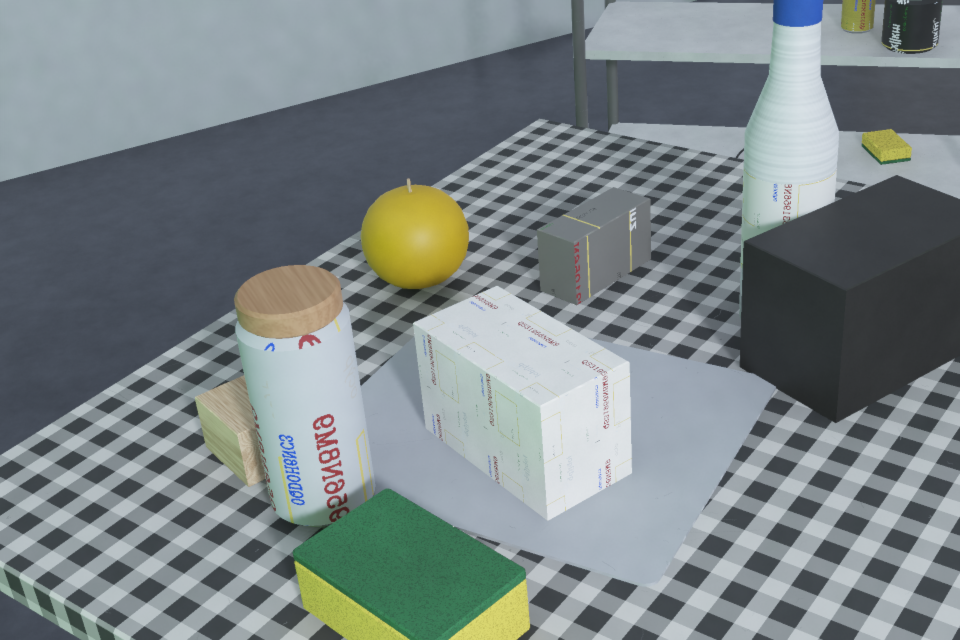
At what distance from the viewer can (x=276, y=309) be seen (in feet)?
2.205

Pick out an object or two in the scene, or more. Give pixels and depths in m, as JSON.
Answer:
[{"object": "box", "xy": [594, 245], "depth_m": 0.931}]

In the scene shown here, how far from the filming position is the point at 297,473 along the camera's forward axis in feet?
2.350

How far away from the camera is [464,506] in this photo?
0.749m

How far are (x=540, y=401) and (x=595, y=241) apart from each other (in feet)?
0.858

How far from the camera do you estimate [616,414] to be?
73.2 cm

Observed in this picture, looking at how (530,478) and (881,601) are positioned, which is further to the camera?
(530,478)

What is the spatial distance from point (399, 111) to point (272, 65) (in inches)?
14.12

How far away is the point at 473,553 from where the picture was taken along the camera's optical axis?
2.147ft

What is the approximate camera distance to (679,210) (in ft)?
3.473

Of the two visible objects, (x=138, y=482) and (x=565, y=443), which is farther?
(x=138, y=482)

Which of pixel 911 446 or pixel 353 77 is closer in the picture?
pixel 911 446

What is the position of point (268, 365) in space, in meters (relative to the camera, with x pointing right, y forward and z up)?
(-0.112, 0.681, -0.024)

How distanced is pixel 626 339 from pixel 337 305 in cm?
27.6

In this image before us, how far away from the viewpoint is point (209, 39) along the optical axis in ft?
10.714

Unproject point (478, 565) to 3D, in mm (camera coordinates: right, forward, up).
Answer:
(-1, 647, -124)

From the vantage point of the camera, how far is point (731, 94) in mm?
3280

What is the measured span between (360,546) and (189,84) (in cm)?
280.6
